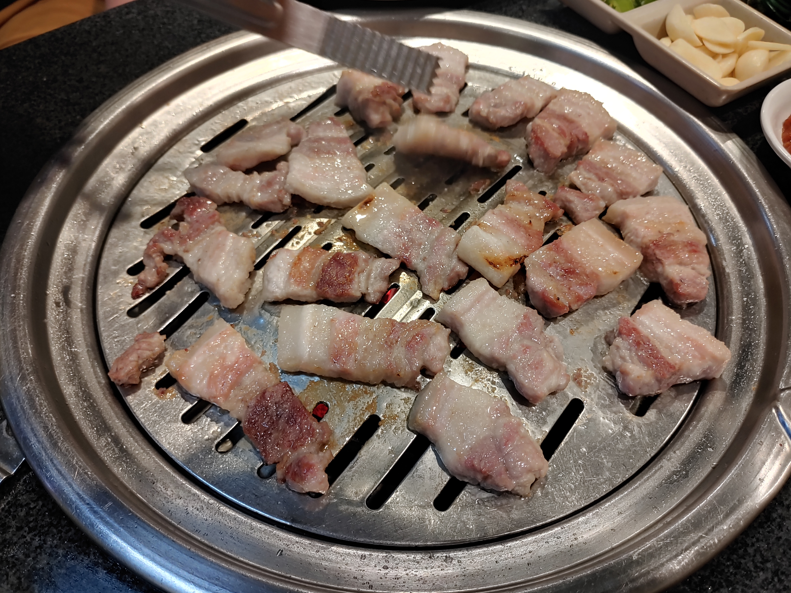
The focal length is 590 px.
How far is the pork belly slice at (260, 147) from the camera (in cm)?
32.7
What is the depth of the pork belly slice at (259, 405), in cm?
23.8
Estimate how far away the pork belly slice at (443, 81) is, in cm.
34.4
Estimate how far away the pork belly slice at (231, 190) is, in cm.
29.3
